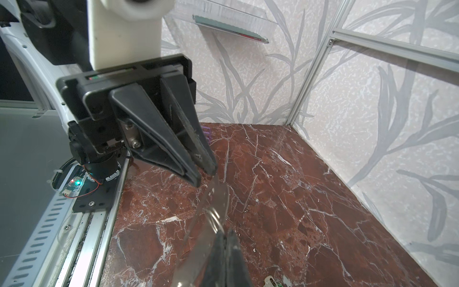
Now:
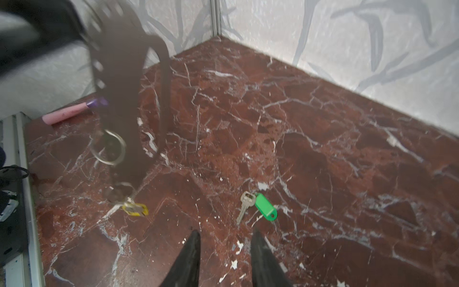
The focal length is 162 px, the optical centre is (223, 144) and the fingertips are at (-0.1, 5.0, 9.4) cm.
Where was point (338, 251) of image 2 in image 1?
out of view
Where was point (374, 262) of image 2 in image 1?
out of view
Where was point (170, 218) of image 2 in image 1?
[205, 255]
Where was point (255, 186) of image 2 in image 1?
[280, 277]
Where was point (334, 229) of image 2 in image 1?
out of view
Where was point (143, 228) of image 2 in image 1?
[184, 249]
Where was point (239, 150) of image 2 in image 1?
[277, 234]
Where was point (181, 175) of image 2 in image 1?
[224, 225]
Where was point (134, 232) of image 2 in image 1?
[177, 248]
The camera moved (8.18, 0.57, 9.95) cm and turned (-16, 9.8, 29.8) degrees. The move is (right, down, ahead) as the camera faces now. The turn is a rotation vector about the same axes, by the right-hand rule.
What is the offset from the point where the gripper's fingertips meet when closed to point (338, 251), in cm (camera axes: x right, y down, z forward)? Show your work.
In image 1: out of view, so can't triangulate
Depth by eye ≈ 23.6 cm
Right of the camera ≈ 16.9 cm
Down from the camera ≈ 14.5 cm
From the fingertips = (right, down, depth) - fingertips = (16.9, 14.5, 23.6) - (-0.1, 5.0, 9.4) = (17.0, 9.5, 14.2) cm
Would closing now pinch that exact spot? no
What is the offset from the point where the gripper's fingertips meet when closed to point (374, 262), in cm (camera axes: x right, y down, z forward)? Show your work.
In image 1: out of view, so can't triangulate
Depth by eye ≈ 22.6 cm
Right of the camera ≈ 21.1 cm
Down from the camera ≈ 15.4 cm
From the fingertips = (right, down, depth) - fingertips = (21.1, 15.4, 22.6) - (-0.1, 5.0, 9.4) = (21.2, 10.4, 13.2) cm
Would closing now pinch that exact spot? no
